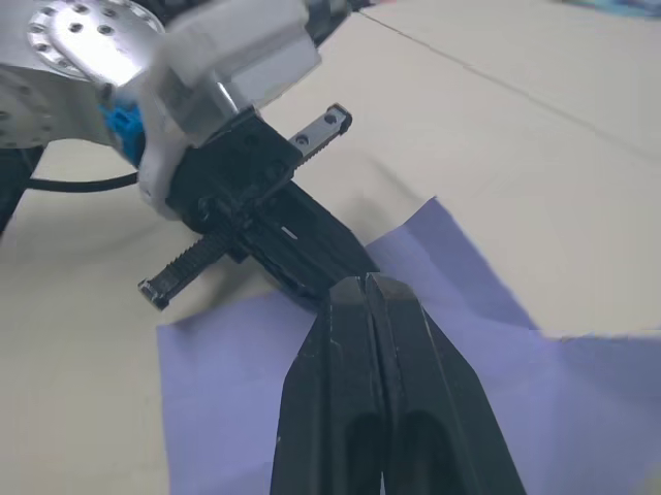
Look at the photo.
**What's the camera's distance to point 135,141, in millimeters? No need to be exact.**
167 mm.

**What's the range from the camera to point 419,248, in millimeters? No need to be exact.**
205 mm.

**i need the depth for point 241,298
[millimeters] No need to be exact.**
196 mm.

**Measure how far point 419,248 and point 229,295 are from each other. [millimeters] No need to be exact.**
97 mm.

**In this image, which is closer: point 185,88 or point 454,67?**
Point 185,88.

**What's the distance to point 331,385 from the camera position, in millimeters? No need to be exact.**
60 mm.

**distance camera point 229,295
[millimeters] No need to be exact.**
198 mm.

